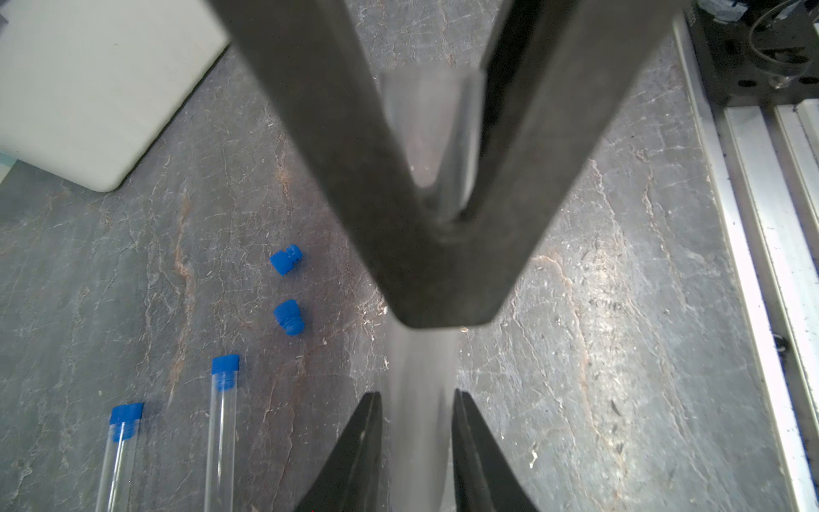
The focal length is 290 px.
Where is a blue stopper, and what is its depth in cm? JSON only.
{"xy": [288, 313], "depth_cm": 20.4}
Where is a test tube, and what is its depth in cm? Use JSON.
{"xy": [226, 365], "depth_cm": 19.9}
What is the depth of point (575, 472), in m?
0.154
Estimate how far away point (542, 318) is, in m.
0.183
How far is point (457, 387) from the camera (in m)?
0.178
